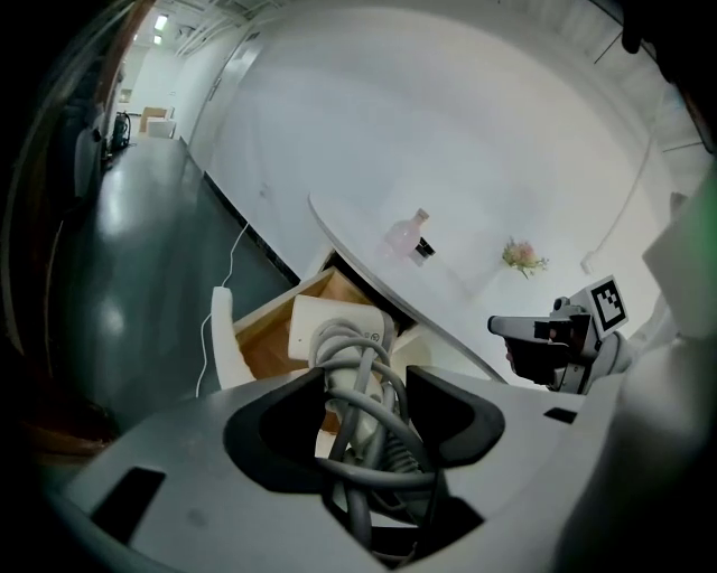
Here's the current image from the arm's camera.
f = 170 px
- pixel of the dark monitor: not visible
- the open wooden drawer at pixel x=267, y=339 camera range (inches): 11.2
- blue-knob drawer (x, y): blue-knob drawer not found
